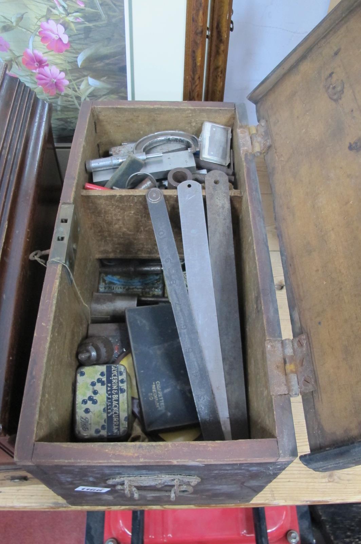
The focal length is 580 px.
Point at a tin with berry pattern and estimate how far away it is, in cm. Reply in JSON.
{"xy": [102, 403], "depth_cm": 59.3}
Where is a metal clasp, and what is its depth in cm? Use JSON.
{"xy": [154, 485], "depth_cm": 53.2}
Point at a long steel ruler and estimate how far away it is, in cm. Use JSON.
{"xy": [227, 296], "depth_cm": 61.7}
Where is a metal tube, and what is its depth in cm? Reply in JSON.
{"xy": [115, 161], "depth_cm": 67.6}
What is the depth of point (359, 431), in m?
0.465
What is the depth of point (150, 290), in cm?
71.6
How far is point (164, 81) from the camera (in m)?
0.745
